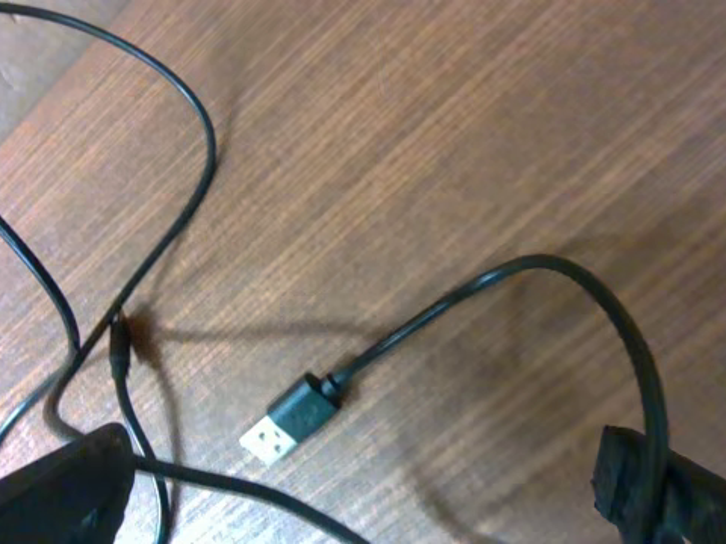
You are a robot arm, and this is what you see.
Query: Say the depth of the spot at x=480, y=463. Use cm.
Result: I'd say 12.5cm.
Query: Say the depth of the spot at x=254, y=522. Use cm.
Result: I'd say 14.4cm.
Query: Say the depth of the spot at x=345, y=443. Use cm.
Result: I'd say 14.1cm.
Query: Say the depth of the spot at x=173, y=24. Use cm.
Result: I'd say 23.5cm.
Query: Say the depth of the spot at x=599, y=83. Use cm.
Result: I'd say 14.2cm.
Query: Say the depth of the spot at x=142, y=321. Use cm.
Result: I'd say 18.7cm.
